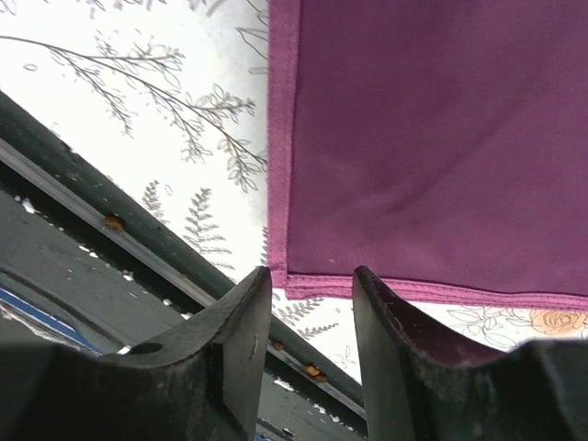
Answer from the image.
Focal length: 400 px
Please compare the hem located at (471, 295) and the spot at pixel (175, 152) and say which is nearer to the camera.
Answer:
spot at pixel (175, 152)
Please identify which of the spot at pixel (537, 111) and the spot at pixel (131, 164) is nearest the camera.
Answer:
spot at pixel (537, 111)
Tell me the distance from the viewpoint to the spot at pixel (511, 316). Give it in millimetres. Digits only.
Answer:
188
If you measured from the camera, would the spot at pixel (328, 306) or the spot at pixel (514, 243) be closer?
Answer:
spot at pixel (514, 243)
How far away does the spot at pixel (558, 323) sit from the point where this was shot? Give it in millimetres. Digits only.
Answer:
189
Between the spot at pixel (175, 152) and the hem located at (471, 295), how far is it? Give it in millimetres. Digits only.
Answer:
143
